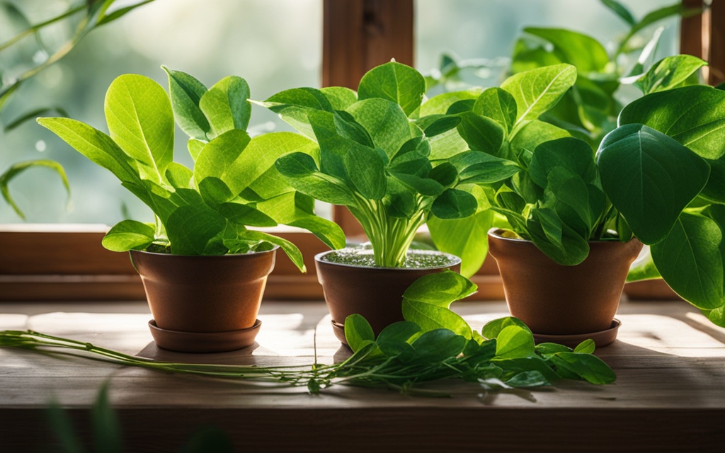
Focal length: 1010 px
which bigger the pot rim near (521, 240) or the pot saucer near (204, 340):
the pot rim
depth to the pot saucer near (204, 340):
84.6cm
